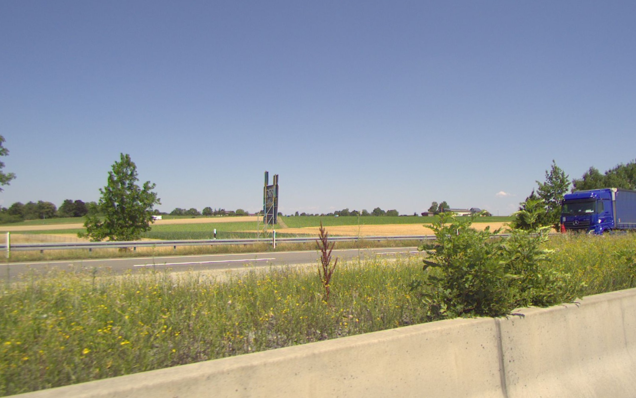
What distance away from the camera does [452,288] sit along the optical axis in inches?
111

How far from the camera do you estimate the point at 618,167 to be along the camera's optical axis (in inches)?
2139

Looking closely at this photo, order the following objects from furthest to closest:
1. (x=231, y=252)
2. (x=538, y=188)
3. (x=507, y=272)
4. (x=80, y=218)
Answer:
(x=538, y=188) → (x=80, y=218) → (x=231, y=252) → (x=507, y=272)

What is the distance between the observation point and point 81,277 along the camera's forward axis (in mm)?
10275

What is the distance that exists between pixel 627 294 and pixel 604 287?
204 mm

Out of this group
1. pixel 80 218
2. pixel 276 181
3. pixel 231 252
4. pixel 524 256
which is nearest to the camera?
pixel 524 256

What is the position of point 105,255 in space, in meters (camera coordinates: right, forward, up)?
(-9.88, 18.12, -2.51)

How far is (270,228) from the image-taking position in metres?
25.8

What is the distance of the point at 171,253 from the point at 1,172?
9920 millimetres

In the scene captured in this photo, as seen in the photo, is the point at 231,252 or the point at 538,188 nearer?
the point at 231,252

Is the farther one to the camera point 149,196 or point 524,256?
point 149,196

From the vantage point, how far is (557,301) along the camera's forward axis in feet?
10.2

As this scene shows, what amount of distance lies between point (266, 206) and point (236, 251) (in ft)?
22.5

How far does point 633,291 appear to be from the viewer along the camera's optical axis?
12.3 ft

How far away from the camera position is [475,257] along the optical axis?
2.74 metres

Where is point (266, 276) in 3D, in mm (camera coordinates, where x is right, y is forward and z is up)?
(-560, 4231, -803)

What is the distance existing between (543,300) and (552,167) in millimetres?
48221

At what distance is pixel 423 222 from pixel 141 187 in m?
23.0

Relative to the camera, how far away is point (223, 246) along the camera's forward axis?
73.5 ft

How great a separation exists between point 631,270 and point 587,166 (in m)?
54.0

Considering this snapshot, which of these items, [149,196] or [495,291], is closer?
[495,291]

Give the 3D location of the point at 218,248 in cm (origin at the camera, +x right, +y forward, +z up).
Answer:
(-564, 2211, -271)

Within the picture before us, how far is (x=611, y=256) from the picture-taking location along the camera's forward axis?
489cm
